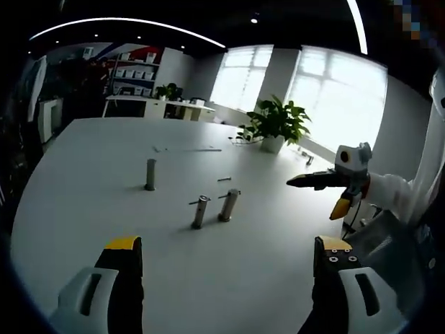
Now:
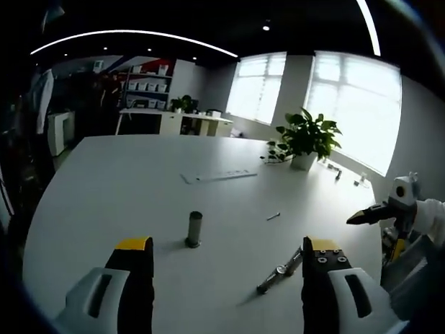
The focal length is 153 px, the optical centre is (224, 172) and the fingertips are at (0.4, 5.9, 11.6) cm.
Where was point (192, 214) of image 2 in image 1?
[149, 160]
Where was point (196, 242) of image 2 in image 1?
[151, 186]
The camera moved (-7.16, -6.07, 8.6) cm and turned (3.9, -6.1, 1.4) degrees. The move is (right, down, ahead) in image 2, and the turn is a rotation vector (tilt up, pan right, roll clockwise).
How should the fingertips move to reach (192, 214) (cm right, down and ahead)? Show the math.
In image 1: (149, 160)
Lens distortion: small
With the camera's turn undone = (149, 160) rotated by (-3.9, 6.1, -1.4) degrees = (168, 172)
Shift in y = 172 − 214 = -42 px
Pixels from centre = 172 − 172 = 0 px
Depth = (focal length × move down − pixels from centre × move ahead) / shift = (153 × (-6.07) − 0 × 8.6) / (-42) = (-928.71 − 0) / (-42) = -928.71 / (-42) = 22.1 cm
Right of the camera ≈ -4.8 cm
Down from the camera ≈ 6.4 cm
From the fingertips = (right, down, depth) − fingertips = (-4.8, 6.4, 22.1) − (0.4, 5.9, 11.6) = (-5.2, 0.5, 10.5) cm
Would closing now pinch that exact spot? no
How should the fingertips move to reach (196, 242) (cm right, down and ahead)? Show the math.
In image 1: (151, 186)
Lens distortion: too large to triangulate
Depth by eye ≈ 22.8 cm
Right of the camera ≈ -4.7 cm
Down from the camera ≈ 11.5 cm
From the fingertips = (right, down, depth) − fingertips = (-4.7, 11.5, 22.8) − (0.4, 5.9, 11.6) = (-5.1, 5.6, 11.2) cm
Would closing now pinch that exact spot? no
